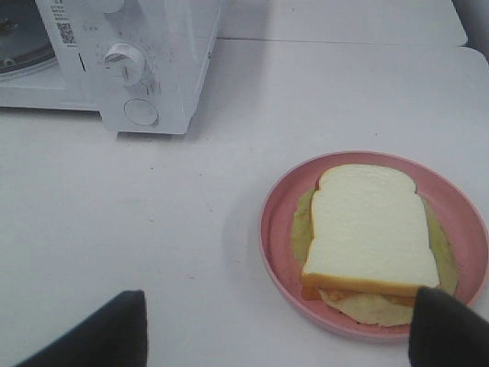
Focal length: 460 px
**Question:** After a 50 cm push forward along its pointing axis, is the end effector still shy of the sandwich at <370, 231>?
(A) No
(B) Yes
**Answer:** (A) No

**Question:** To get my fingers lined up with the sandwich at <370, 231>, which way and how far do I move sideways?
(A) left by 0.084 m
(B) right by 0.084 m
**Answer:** (B) right by 0.084 m

